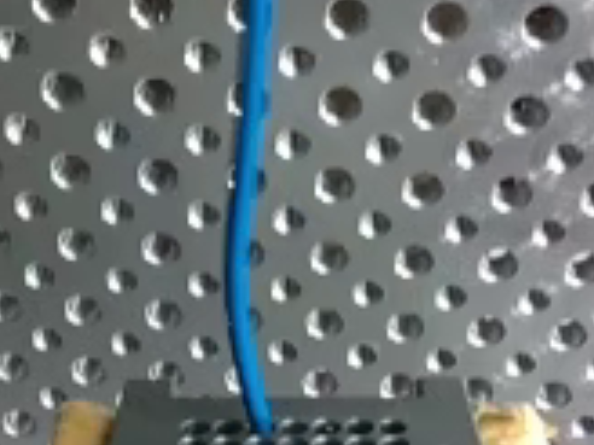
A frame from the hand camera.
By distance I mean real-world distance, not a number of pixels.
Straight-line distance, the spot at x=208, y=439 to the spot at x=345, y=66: five inches.
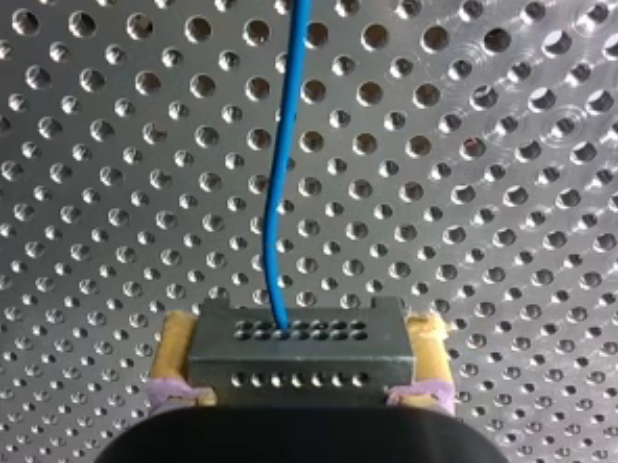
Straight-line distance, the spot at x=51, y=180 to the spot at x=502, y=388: nine inches.
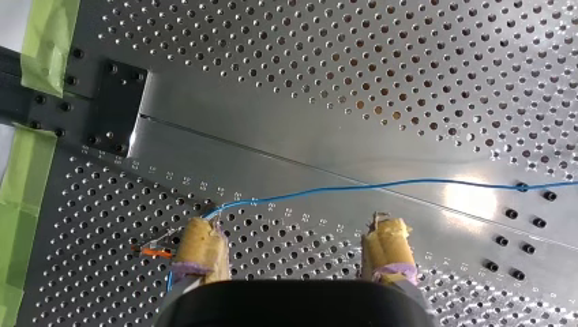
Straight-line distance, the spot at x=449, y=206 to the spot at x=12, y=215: nineteen inches.
